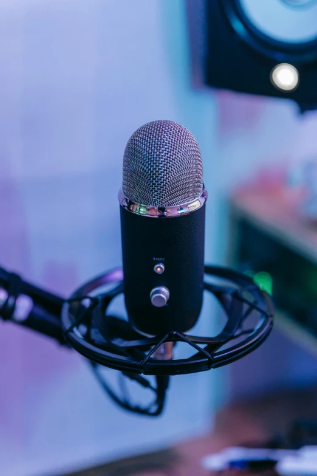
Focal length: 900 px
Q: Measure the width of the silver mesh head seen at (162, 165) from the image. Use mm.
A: 66 millimeters.
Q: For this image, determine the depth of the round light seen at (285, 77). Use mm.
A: 1043 millimeters.
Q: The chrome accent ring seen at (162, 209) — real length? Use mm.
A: 71 millimeters.
